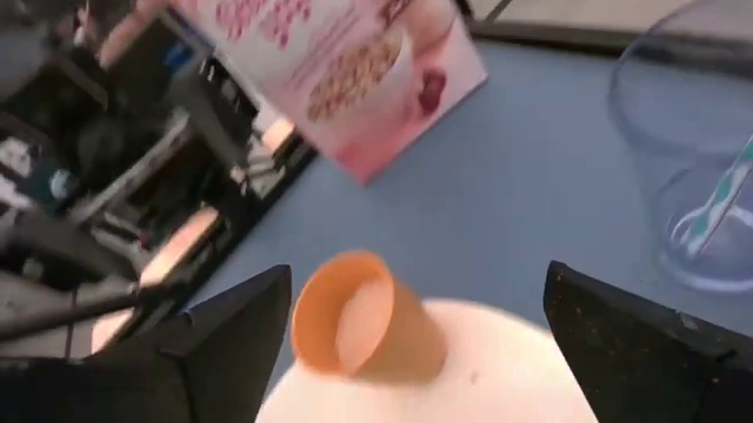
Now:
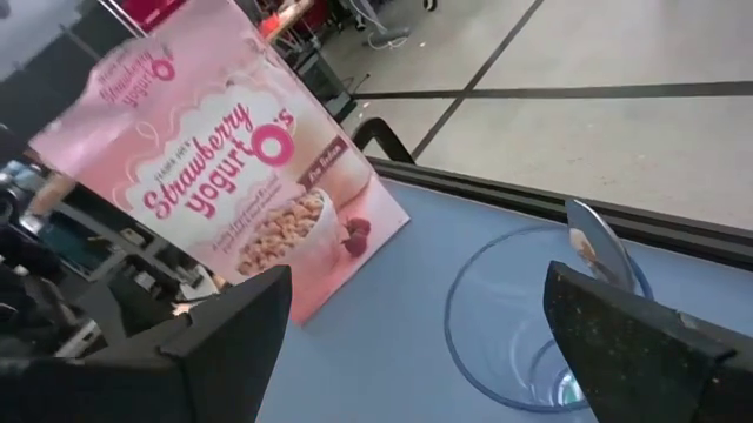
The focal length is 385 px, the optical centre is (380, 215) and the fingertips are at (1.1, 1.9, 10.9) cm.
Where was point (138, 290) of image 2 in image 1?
[222, 99]
